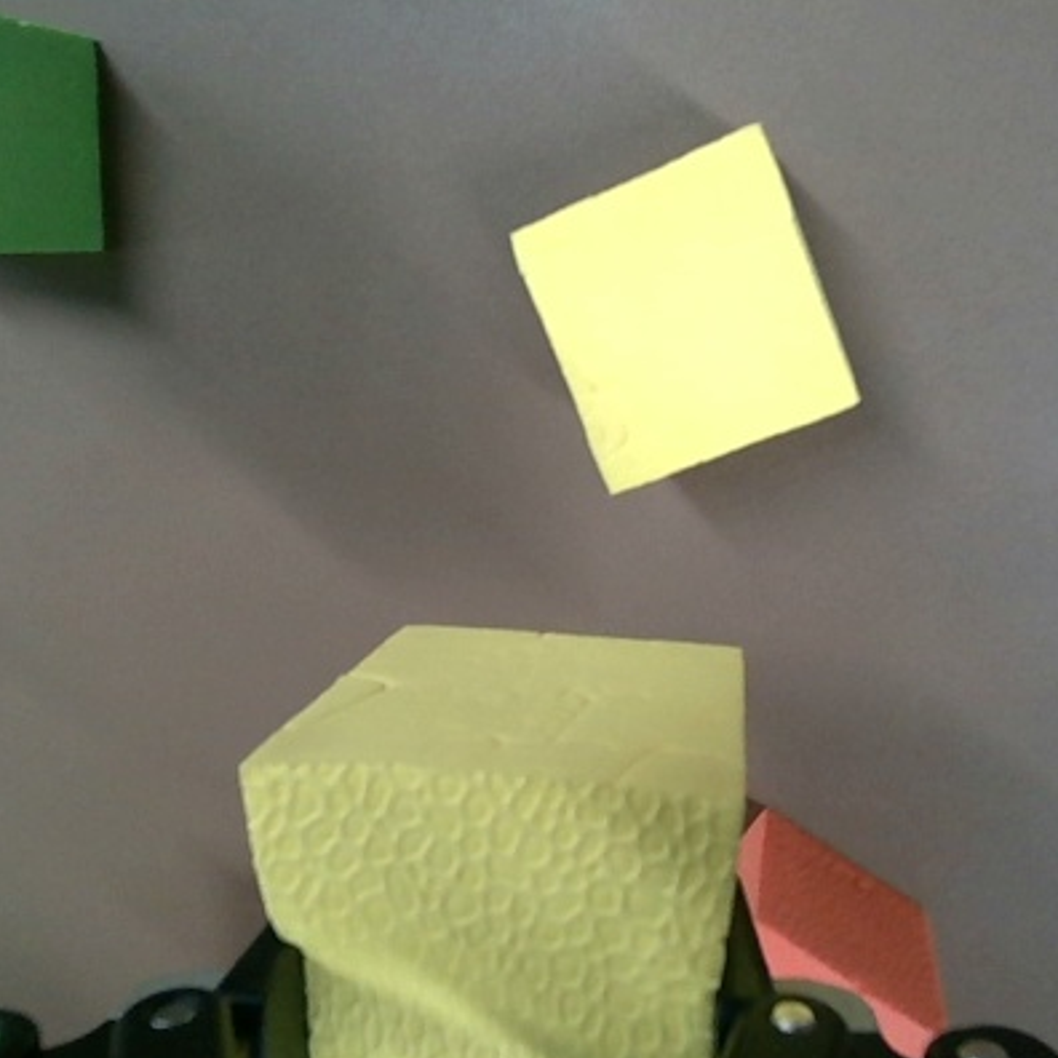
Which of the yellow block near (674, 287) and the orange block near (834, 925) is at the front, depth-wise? The yellow block.
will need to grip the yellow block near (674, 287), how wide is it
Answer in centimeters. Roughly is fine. 6 cm.
